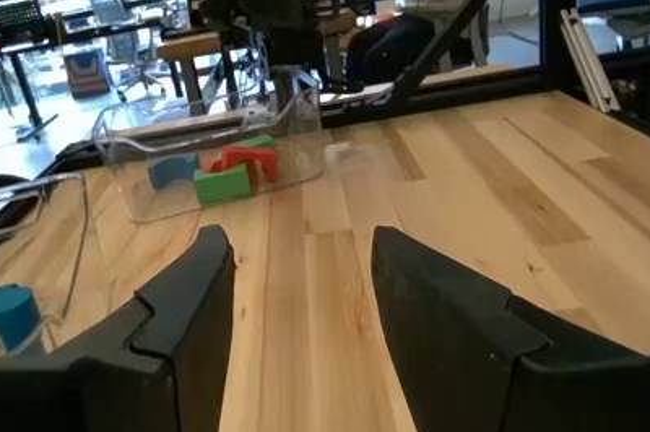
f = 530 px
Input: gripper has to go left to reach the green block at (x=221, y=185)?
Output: yes
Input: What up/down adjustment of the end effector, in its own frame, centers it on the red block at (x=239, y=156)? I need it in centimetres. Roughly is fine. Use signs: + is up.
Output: -11
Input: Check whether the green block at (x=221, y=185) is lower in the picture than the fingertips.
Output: no
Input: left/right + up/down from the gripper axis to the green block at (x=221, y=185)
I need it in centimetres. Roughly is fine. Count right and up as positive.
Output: -4, -14
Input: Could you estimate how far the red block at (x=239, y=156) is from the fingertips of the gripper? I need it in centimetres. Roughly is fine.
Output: 41
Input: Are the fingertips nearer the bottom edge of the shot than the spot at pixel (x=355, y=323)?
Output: no
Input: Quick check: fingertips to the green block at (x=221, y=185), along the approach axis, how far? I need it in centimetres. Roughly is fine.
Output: 39
